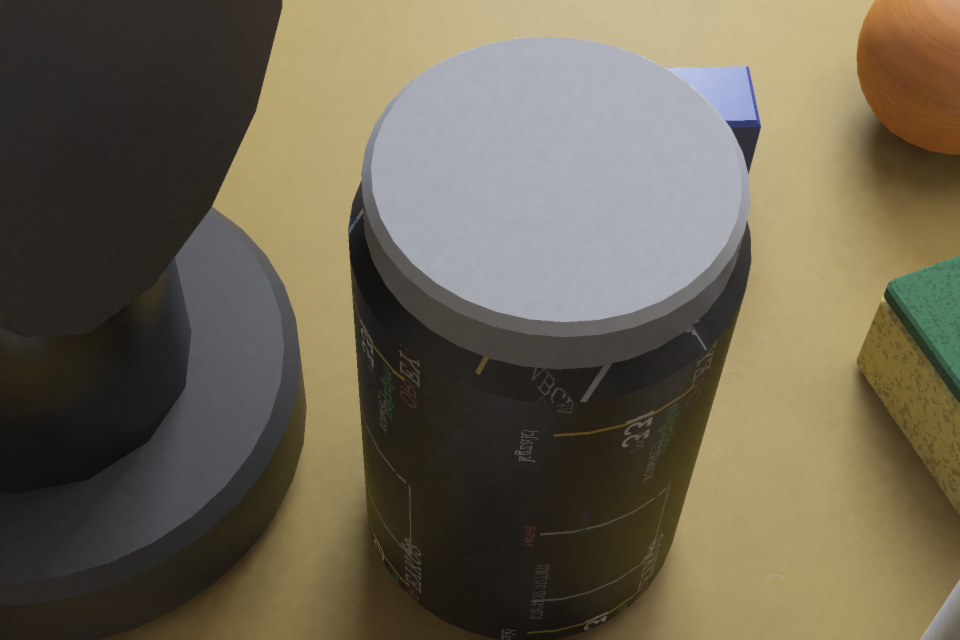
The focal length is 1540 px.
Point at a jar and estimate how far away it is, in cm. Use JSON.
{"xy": [541, 326], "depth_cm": 28.5}
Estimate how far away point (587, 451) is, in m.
0.32
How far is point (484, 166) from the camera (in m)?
0.31
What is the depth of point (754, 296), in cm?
46.5
